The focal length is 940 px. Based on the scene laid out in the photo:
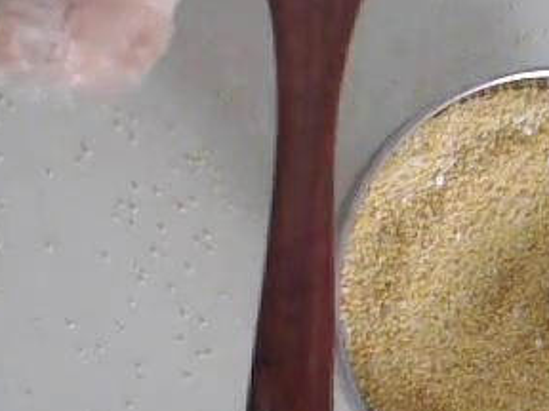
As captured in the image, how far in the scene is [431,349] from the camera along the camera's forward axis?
29.8 centimetres

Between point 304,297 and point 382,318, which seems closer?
point 304,297

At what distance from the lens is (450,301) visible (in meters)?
0.303

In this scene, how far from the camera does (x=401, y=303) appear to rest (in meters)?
0.293

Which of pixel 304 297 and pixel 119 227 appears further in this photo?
pixel 119 227

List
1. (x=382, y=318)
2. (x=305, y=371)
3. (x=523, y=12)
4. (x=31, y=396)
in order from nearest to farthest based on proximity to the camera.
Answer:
(x=305, y=371) → (x=382, y=318) → (x=31, y=396) → (x=523, y=12)

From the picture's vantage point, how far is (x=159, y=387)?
13.03 inches

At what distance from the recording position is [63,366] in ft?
1.071

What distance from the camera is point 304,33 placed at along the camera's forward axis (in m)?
0.122

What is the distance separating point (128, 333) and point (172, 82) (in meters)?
0.089

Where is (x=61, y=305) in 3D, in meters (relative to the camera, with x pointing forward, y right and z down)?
(0.326, -0.074, 0.035)

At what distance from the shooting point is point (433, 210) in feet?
0.976

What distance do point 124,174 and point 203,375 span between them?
77mm

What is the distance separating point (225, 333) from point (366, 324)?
0.065 meters

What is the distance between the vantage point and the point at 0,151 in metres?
0.323

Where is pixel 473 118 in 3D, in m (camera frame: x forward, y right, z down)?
(0.296, 0.063, -0.027)

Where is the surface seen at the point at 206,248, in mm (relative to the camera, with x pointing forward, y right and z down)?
(333, -24, 15)

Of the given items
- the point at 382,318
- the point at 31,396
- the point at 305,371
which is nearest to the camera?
the point at 305,371

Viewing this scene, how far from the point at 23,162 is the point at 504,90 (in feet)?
0.529

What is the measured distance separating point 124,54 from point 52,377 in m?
0.161

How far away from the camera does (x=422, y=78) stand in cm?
34.2

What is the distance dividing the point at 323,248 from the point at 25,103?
0.234m
